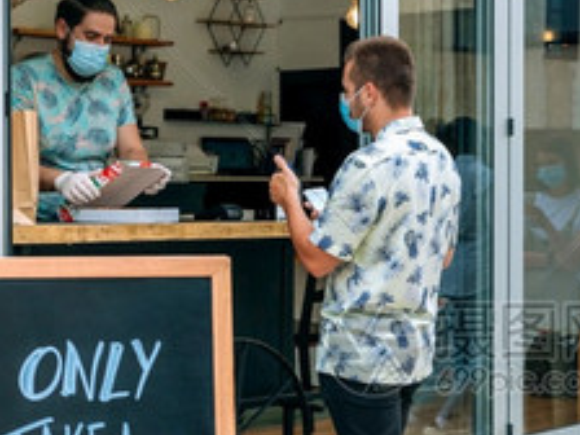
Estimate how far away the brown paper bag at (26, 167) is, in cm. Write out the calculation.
Endpoints: (24, 110), (26, 225)
True size: about 30.8 cm
Size in pixels = sqrt((26 - 24)^2 + (225 - 110)^2) = 115 px
Focal length: about 1570 px
Distance from the camera = focal length * true size / size in pixels = 1570 * 30.8 / 115 = 420.5 cm
